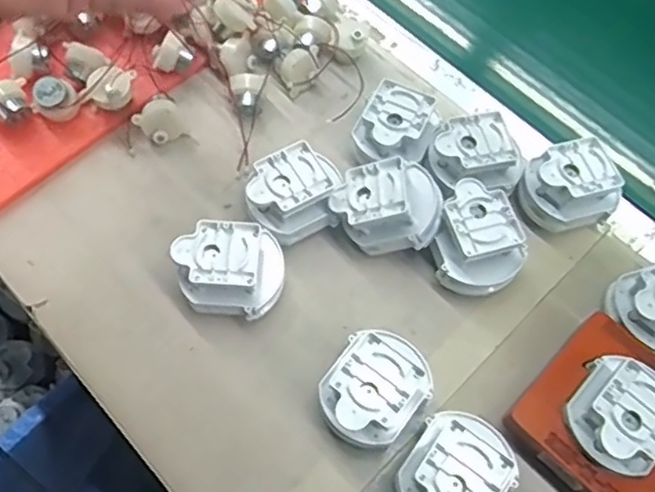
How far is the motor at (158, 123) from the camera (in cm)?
47.3
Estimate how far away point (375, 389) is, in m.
0.366
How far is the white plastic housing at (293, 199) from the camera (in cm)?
44.6
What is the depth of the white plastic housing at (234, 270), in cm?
42.2
